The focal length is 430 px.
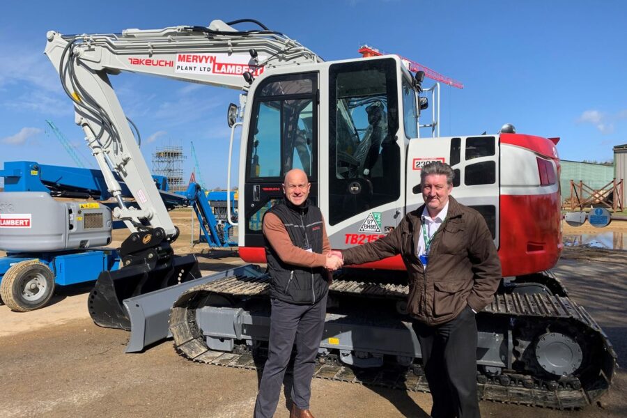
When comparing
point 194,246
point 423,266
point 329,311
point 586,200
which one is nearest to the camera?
point 423,266

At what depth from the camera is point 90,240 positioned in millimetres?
7645

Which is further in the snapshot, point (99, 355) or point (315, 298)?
point (99, 355)

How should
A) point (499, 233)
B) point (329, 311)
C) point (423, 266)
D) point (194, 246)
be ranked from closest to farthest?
point (423, 266), point (499, 233), point (329, 311), point (194, 246)

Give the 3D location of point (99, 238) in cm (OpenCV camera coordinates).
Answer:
(-388, 54, 781)

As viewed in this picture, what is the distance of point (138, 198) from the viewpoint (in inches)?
267

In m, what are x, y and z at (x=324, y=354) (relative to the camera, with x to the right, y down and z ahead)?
(0.11, 1.44, 4.27)

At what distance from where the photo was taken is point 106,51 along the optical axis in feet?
20.9

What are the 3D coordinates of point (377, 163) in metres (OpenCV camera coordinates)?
(0.58, -0.41, 3.88)

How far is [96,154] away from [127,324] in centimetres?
283

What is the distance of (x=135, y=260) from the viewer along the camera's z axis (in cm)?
572

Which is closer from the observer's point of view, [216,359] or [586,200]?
[216,359]

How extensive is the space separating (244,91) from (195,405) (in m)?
3.56

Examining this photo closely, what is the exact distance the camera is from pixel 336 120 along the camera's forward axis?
3975 mm

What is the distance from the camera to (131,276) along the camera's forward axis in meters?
5.60

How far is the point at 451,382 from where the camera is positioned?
2670mm

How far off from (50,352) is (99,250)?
3364mm

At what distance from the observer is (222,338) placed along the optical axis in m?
4.60

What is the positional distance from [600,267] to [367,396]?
9.06 m

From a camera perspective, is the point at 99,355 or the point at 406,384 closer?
the point at 406,384

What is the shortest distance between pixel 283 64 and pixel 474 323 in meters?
3.83

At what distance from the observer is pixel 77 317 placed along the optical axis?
21.0 ft

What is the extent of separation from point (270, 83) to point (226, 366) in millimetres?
2862
